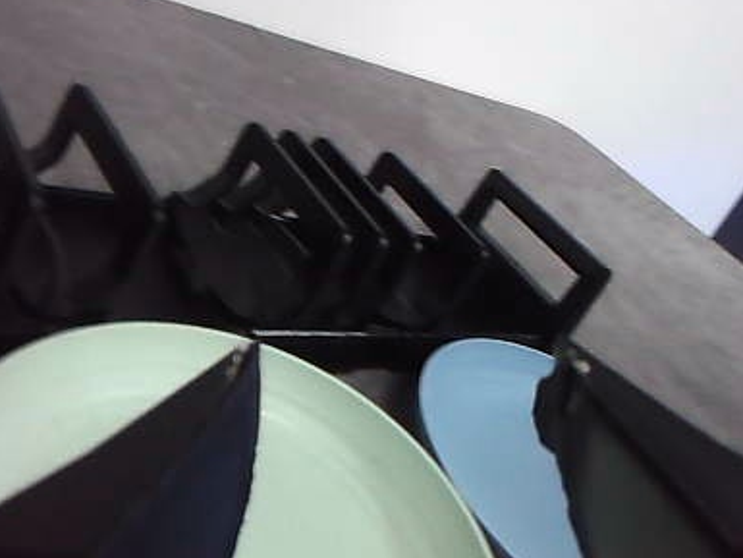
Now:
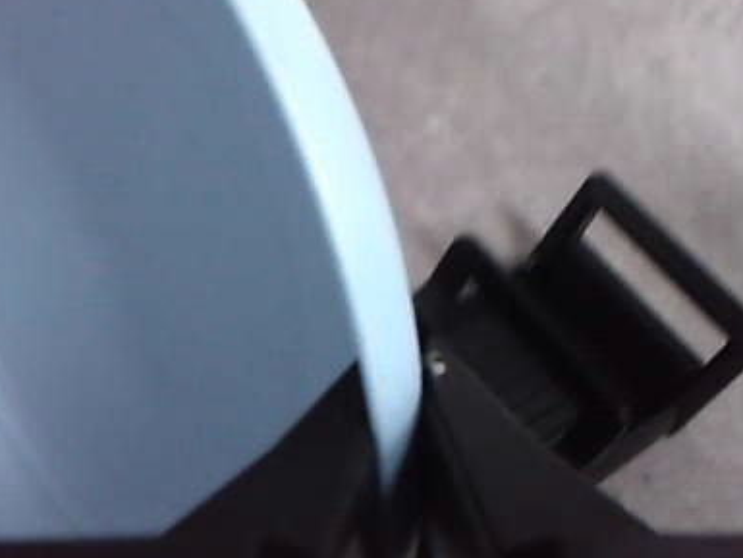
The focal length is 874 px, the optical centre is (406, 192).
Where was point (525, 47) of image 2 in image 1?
[462, 160]
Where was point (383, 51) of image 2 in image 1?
[347, 125]
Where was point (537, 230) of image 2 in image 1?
hidden
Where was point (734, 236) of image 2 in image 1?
[615, 302]
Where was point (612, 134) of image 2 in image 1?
hidden
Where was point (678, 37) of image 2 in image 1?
[590, 196]
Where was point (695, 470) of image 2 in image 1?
hidden
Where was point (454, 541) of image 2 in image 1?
on the gripper
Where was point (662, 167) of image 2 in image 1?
hidden
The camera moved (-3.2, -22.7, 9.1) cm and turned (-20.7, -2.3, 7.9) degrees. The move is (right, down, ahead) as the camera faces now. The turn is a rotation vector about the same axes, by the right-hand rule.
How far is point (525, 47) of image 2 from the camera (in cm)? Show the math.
In image 1: (462, 160)
Lens distortion: small
Corrected for the turn = (462, 160) rotated by (20.7, 2.3, -7.9) degrees = (475, -186)
Parallax in y = -186 - 47 = -233 px
Pixels from centre = -186 - 192 = -378 px
Depth = (focal length · move down - pixels from centre · move ahead) / parallax = (874 · (-22.7) - (-378) · 9.1) / (-233) = (-19839.8 - (-3439.8)) / (-233) = -16400 / (-233) = 70.4 cm
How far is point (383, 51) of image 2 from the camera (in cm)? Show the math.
In image 1: (347, 125)
Lens distortion: small
Corrected for the turn = (347, 125) rotated by (20.7, 2.3, -7.9) degrees = (346, -208)
Parallax in y = -208 - 51 = -259 px
Pixels from centre = -208 - 192 = -400 px
Depth = (focal length · move down - pixels from centre · move ahead) / parallax = (874 · (-22.7) - (-400) · 9.1) / (-259) = (-19839.8 - (-3640)) / (-259) = -16199.8 / (-259) = 62.5 cm
